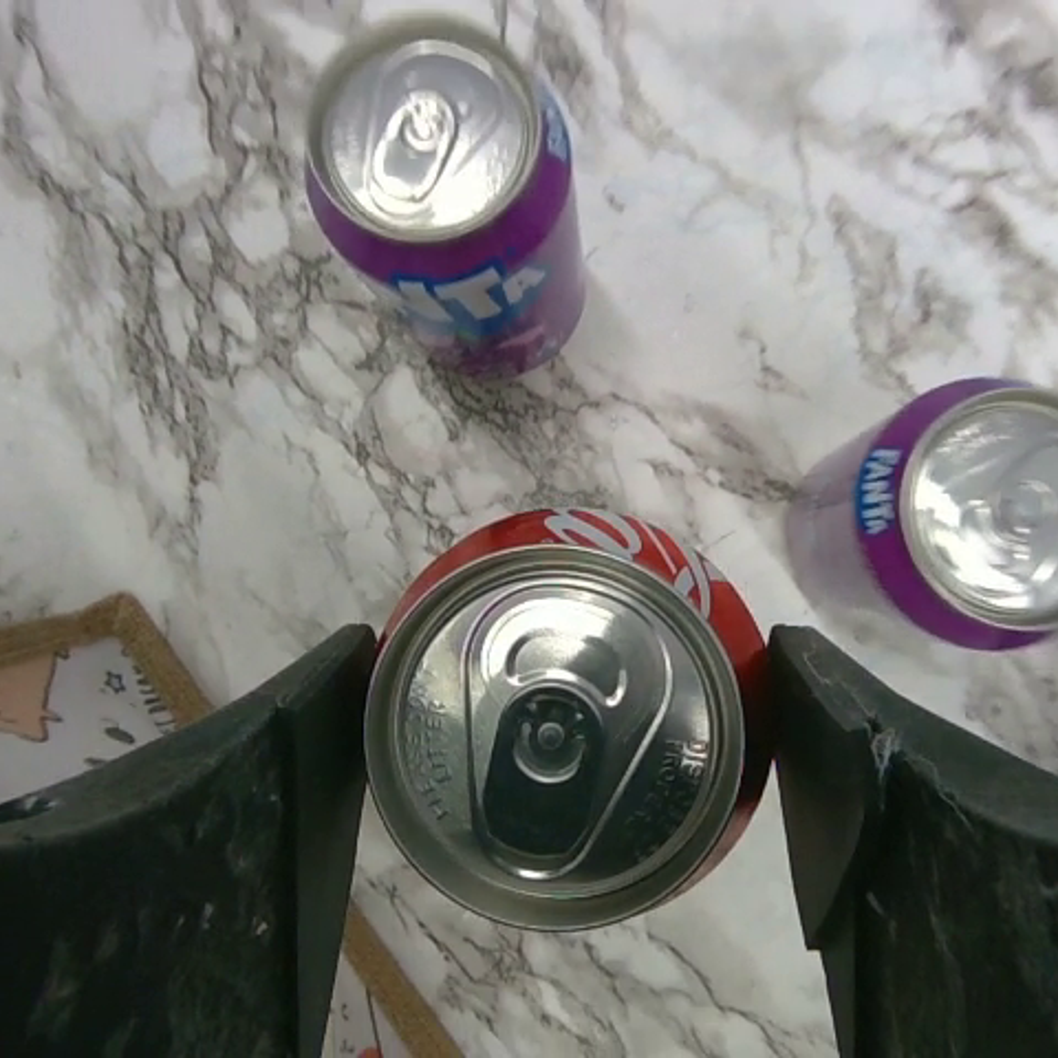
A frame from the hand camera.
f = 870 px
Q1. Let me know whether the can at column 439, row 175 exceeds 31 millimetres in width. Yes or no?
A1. Yes

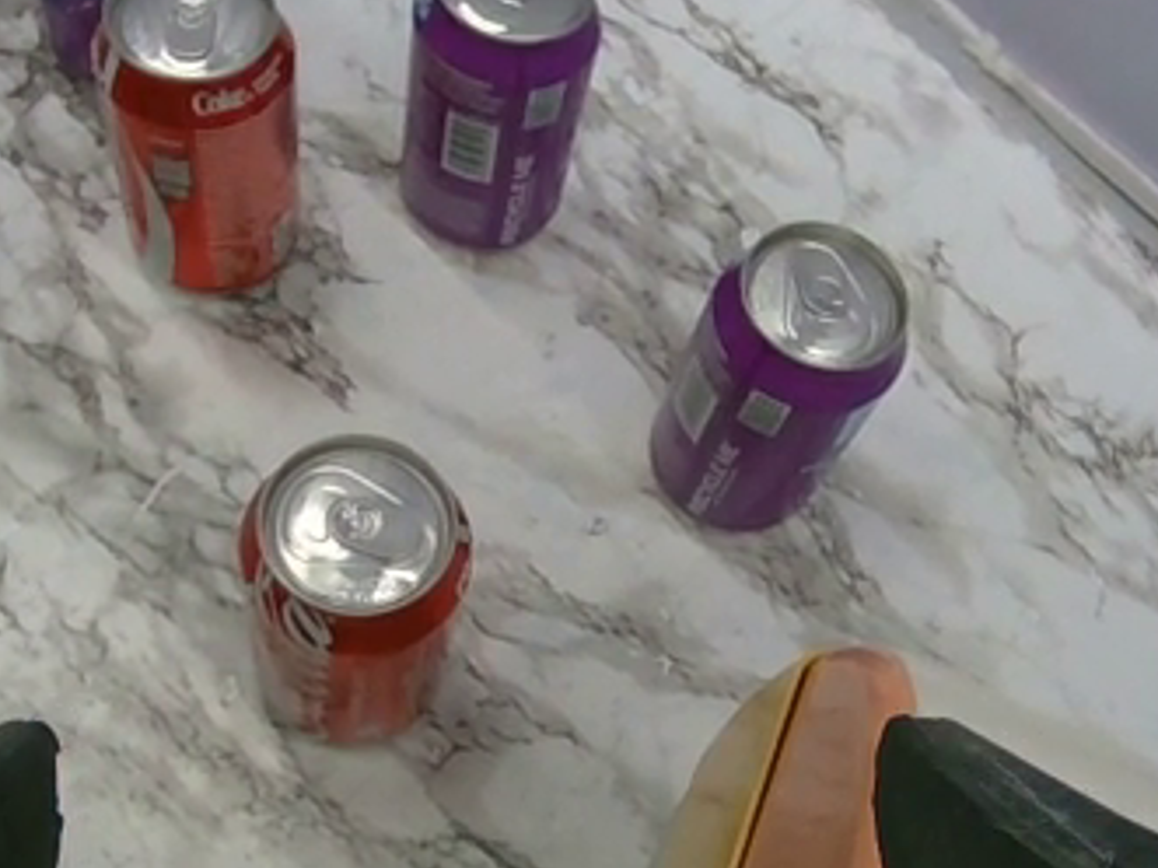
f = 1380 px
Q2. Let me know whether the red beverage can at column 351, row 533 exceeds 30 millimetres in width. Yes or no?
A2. Yes

